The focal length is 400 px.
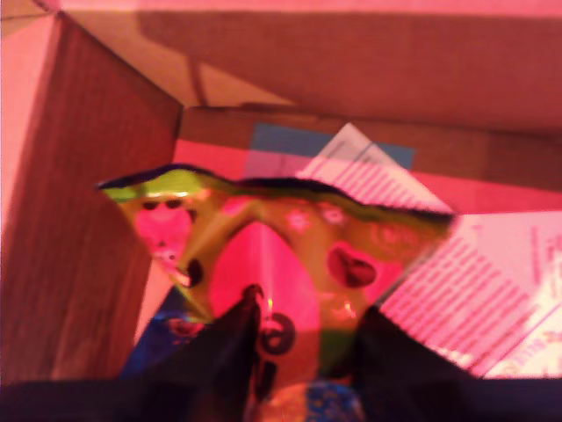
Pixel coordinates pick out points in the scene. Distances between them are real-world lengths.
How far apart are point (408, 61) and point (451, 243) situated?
0.204ft

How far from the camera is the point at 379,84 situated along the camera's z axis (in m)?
0.11

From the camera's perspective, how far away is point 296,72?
11.6cm

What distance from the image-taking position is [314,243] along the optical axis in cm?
10.4

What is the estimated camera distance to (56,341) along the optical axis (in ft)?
0.41

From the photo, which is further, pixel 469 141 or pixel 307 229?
pixel 469 141

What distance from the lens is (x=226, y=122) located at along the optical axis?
0.521 feet

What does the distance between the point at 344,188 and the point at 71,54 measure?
93 mm

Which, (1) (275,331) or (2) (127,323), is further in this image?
(2) (127,323)

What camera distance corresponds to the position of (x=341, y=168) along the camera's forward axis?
0.14m

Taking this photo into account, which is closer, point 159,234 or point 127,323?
point 159,234

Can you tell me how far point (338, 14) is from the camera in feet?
0.28

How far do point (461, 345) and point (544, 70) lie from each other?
8.3cm

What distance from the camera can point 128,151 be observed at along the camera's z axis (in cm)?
14.0

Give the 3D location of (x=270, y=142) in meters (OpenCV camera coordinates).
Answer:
(-0.007, -0.028, 0.153)

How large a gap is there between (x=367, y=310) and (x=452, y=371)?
0.107 ft

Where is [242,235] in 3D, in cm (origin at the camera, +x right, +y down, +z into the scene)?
(-1.2, 0.5, 10.8)

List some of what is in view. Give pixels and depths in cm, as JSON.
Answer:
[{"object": "white printed packet", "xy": [492, 282], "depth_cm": 12.7}]
